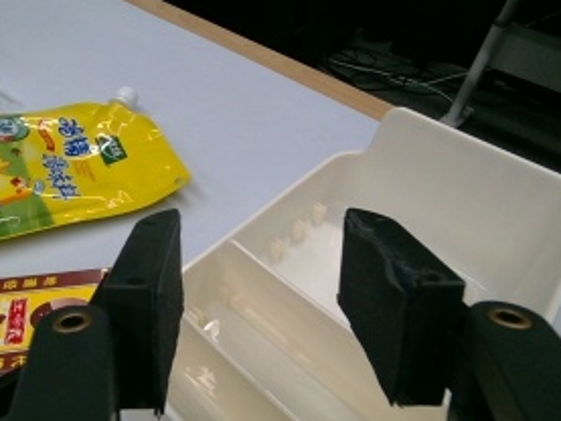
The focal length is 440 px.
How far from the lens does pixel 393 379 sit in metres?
0.08

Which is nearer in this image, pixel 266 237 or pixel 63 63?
pixel 266 237

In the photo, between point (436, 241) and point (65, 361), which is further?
point (436, 241)

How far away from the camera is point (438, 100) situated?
74.73 inches

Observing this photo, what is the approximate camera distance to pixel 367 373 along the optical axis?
21.2 cm

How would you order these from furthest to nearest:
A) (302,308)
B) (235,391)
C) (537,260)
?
(537,260) > (302,308) > (235,391)

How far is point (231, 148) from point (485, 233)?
0.21 metres

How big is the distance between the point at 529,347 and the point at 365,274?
31 millimetres

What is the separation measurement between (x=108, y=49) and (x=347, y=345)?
1.406 feet

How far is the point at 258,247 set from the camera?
0.27 meters

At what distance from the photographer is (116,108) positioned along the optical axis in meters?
0.37

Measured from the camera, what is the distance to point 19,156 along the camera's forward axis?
308mm

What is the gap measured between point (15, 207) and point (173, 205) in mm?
110

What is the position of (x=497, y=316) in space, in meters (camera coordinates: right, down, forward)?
(0.032, 0.016, 0.071)

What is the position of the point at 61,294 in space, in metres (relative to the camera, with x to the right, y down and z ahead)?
(-0.122, 0.047, 0.231)

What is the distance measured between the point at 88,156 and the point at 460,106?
158.8 centimetres

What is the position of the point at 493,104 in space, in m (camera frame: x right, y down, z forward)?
(0.853, -0.432, 1.908)

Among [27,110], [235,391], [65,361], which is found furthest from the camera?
[27,110]

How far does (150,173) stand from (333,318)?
189 millimetres

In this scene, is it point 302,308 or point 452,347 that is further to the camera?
point 302,308

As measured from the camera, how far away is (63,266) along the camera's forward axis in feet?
0.89

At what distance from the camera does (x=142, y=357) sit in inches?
2.82

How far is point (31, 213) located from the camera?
278 mm
